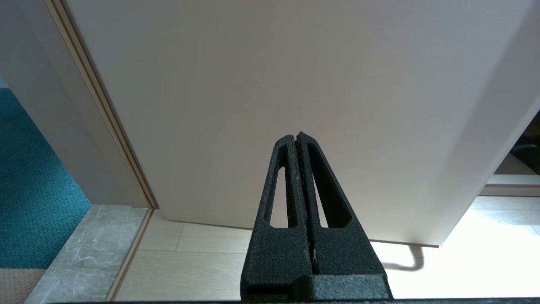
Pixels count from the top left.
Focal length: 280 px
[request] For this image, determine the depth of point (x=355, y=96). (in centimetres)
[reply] About 57.1 cm from the camera.
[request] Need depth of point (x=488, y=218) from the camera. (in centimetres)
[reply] About 96.1 cm.
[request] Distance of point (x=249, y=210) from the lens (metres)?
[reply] Depth: 0.872 m.
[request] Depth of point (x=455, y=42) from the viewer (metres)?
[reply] About 0.478 m from the camera.
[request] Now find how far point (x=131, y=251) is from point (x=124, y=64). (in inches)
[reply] I get 23.2 in.
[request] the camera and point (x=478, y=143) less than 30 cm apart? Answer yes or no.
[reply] No.
